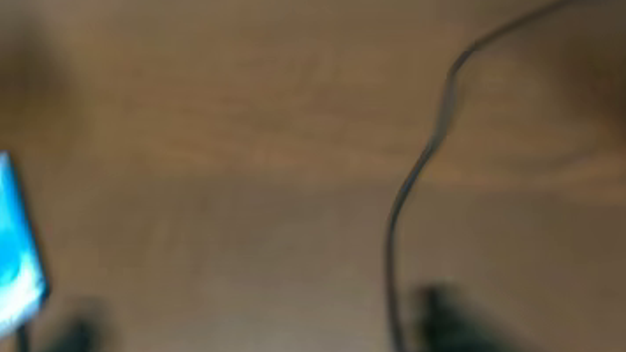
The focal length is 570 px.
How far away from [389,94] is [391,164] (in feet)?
0.19

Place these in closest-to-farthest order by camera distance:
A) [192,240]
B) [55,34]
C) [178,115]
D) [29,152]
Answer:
[192,240]
[178,115]
[29,152]
[55,34]

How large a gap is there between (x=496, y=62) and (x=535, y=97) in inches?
1.55

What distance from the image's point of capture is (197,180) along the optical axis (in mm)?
483

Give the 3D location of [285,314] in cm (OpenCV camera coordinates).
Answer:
(-2.2, 10.2, 43.4)

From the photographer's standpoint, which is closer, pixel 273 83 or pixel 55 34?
pixel 273 83

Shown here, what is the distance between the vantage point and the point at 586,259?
396mm

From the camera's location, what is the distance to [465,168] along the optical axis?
43.1 cm

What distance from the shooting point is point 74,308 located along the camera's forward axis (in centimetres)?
48.0

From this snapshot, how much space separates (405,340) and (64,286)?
11.53 inches

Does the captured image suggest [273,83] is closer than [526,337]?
No

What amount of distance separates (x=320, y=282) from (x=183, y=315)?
0.375ft

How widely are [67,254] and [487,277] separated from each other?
34.8 cm

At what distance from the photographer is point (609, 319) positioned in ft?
1.26

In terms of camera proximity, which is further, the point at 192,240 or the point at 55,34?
the point at 55,34

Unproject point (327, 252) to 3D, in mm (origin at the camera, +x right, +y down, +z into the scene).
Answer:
(10, 57, 439)

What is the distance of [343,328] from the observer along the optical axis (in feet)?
1.38

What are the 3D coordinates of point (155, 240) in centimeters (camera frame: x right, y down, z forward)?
(-13.4, 5.4, 47.8)

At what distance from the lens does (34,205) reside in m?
0.52

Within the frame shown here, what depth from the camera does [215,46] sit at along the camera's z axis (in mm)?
517

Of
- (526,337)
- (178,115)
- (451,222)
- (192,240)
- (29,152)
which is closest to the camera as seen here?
(526,337)

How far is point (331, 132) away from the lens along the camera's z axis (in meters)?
0.47

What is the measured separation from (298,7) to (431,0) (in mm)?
114
